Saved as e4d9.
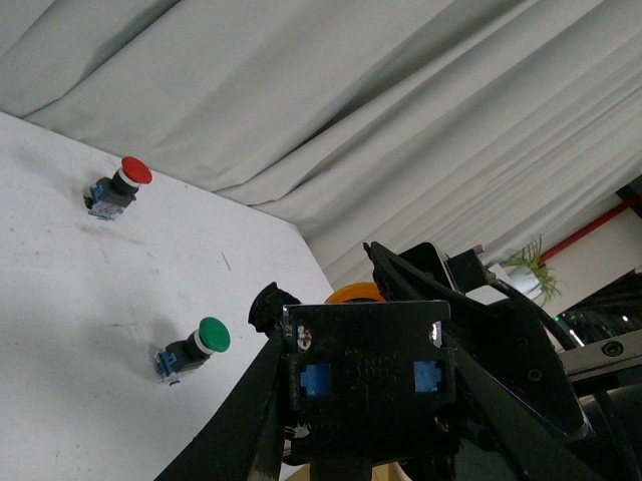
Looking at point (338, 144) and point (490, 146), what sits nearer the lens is point (338, 144).
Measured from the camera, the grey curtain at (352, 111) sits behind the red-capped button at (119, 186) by 27 cm.
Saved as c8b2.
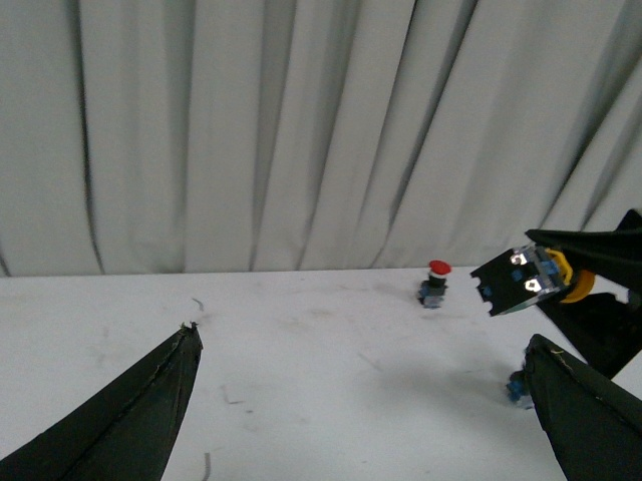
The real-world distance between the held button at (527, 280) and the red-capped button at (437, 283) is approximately 44 cm.
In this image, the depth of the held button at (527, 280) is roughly 23 cm.
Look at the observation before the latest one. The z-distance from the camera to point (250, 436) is 6 cm.
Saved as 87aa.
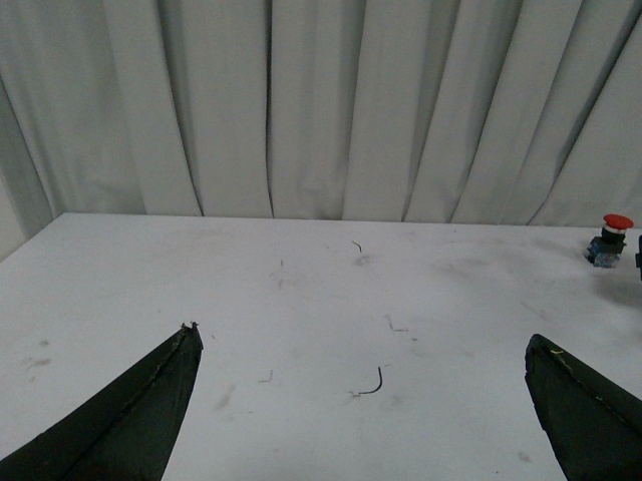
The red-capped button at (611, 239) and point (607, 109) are 19 cm apart.
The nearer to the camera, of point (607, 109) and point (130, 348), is point (130, 348).
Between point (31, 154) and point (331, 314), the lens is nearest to point (331, 314).
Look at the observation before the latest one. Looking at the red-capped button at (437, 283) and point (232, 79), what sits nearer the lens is point (232, 79).
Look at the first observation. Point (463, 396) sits 8 cm from the camera.
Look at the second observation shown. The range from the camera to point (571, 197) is 79 cm.
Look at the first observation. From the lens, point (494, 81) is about 85 cm away.
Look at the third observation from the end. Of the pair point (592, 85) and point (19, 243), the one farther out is point (592, 85).
